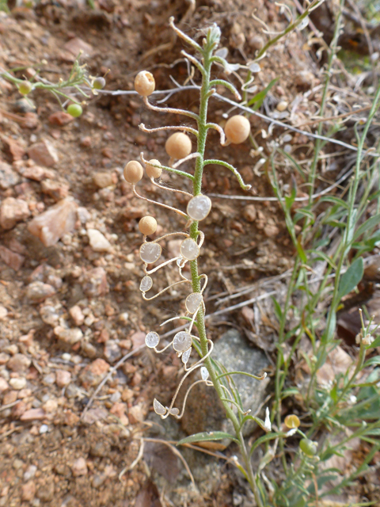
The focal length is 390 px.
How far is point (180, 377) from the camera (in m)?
0.275
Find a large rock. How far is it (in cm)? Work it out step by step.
Position in the image: (246, 386)
Edge pixels: (196, 432), (252, 347)
Apparent size = sqrt((252 - 196)^2 + (432 - 347)^2) = 102 px
Physical size: about 6.8 cm
Distance = focal length * physical size / apparent size = 390 * 6.8 / 102 = 26.0 cm
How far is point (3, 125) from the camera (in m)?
0.294
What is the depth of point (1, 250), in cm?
27.2
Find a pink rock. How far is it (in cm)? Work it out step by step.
Position in the image: (55, 223)
Edge pixels: (37, 236), (75, 205)
Apparent size = sqrt((75 - 37)^2 + (236 - 205)^2) = 49 px
Physical size: about 3.5 cm
Distance = focal length * physical size / apparent size = 390 * 3.5 / 49 = 27.9 cm
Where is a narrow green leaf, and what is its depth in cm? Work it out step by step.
Position in the image: (207, 437)
Edge pixels: (176, 443), (236, 438)
Apparent size = sqrt((236 - 176)^2 + (443 - 438)^2) = 60 px
Physical size: about 2.8 cm
Distance = focal length * physical size / apparent size = 390 * 2.8 / 60 = 18.2 cm
